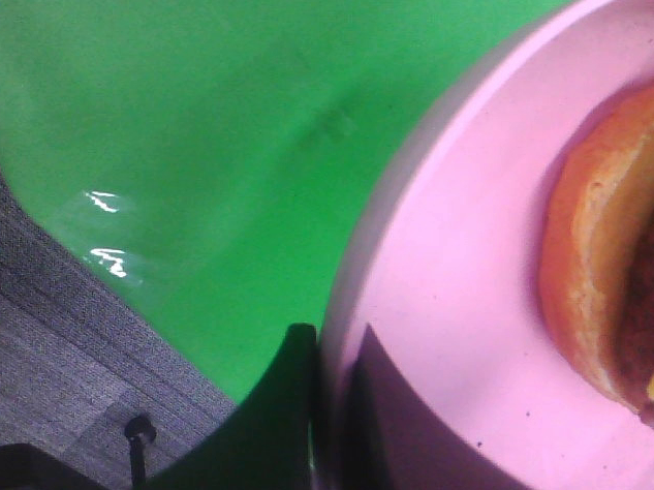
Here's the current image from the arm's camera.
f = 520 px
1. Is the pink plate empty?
No, there is a brown, bread-like item on it.
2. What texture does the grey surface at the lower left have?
Fine, grainy speckles
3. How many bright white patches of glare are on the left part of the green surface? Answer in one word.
Two
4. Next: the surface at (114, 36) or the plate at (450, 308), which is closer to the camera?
the plate at (450, 308)
